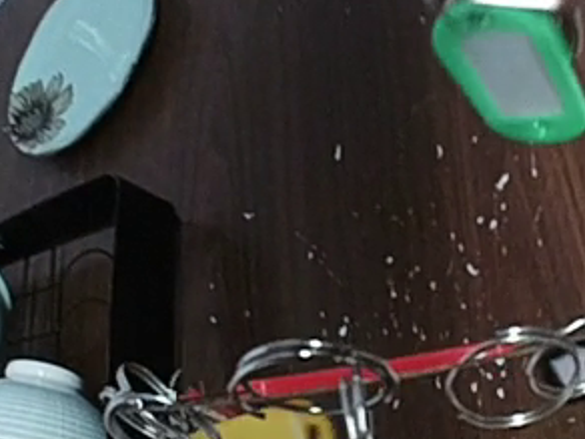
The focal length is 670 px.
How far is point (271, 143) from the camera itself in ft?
1.380

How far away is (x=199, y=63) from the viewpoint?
491 mm

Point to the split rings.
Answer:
[569,353]

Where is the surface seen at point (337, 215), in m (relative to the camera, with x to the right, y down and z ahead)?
(0.025, -0.002, 0.373)

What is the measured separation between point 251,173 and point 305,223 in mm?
58

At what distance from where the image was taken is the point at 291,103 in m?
0.422

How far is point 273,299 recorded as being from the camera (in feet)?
1.252

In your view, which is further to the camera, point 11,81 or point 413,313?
point 11,81

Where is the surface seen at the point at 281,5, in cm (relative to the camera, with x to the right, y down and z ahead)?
(-0.9, -15.0, 45.8)

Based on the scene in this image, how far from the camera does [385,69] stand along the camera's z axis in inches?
15.23

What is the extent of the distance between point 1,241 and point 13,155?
16.8cm

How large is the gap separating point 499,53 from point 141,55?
0.471 metres

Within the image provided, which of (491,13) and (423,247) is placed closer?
(491,13)

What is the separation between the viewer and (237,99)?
45.3 cm

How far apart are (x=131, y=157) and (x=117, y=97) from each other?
0.054 meters

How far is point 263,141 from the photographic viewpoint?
42.5 cm

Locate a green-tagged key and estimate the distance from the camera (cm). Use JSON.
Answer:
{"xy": [511, 67], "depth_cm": 11.0}

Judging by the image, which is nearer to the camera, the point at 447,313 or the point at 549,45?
the point at 549,45

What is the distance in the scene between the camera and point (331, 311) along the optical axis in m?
0.357
